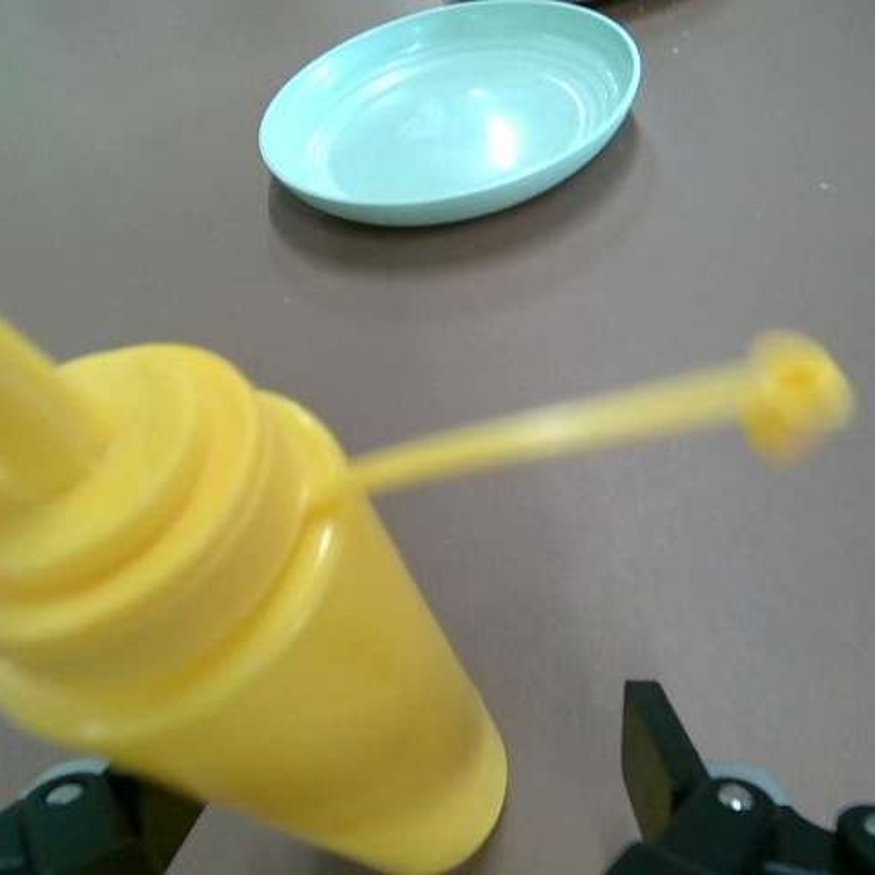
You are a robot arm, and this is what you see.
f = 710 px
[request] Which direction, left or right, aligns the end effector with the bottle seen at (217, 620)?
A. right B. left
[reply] B. left
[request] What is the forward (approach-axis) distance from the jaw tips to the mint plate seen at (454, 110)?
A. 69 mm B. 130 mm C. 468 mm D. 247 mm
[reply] D. 247 mm
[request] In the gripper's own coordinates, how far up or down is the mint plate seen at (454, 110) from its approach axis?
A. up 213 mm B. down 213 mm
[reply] A. up 213 mm
